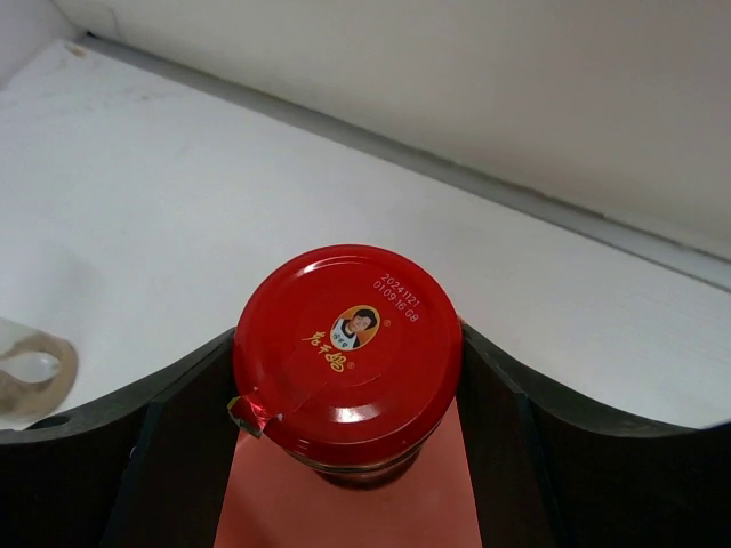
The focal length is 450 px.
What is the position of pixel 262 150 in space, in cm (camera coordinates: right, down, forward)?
(-9.2, -11.1, 39.2)

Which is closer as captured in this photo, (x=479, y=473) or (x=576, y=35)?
(x=479, y=473)

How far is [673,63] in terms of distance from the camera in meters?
0.211

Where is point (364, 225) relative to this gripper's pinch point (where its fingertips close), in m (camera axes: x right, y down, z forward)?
(0.003, -0.058, 0.190)

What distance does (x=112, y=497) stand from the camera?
0.070 metres

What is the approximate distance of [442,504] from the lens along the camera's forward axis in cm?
24.9

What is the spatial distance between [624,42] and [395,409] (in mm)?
213

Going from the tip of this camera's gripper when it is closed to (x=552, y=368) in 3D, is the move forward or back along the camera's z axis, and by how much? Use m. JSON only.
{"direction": "forward", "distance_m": 0.121}

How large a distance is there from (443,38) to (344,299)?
21.4 cm

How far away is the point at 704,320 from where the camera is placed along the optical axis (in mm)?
264

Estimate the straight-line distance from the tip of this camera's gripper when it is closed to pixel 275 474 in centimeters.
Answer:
16.6

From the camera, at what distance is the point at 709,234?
0.281m

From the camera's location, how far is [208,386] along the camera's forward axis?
0.110 m

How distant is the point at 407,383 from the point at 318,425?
0.025 meters

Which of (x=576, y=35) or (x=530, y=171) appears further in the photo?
(x=530, y=171)

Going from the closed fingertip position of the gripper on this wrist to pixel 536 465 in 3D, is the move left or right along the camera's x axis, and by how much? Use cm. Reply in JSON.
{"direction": "right", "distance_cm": 3.3}

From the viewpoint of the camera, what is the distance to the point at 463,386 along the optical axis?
13.3 cm

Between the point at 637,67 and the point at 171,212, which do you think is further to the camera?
the point at 171,212

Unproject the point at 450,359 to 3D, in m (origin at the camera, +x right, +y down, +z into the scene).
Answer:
(0.022, 0.022, 0.119)

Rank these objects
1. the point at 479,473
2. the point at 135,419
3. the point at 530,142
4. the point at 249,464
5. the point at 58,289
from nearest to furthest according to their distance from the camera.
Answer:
the point at 135,419
the point at 479,473
the point at 249,464
the point at 530,142
the point at 58,289

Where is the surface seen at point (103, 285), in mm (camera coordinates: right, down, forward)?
(-214, 7, 362)

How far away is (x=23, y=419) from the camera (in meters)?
0.314

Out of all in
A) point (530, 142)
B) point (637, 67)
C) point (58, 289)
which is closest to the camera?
point (637, 67)

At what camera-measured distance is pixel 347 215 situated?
346mm

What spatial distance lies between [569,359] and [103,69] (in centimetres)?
54.5

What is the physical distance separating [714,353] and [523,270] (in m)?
0.115

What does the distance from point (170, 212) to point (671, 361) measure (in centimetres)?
37.8
